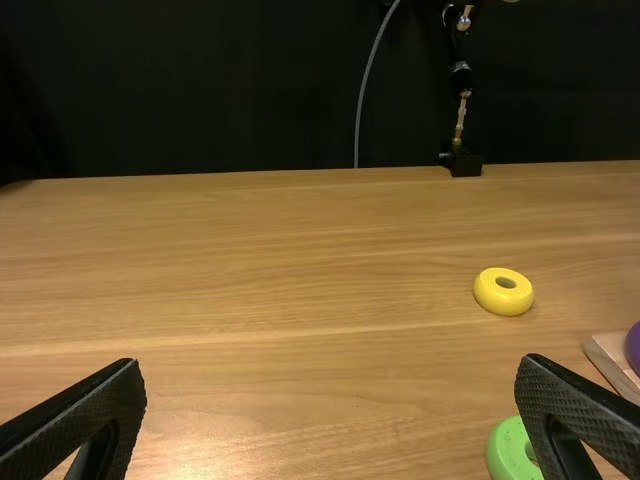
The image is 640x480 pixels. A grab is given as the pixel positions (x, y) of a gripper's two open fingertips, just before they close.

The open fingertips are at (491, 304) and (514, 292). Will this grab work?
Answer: No

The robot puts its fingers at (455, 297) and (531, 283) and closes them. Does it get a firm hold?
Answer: Yes

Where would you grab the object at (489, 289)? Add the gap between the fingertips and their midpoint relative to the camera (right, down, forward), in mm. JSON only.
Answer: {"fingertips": [[460, 285], [544, 311]], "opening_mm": 70, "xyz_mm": [154, 52, 338]}

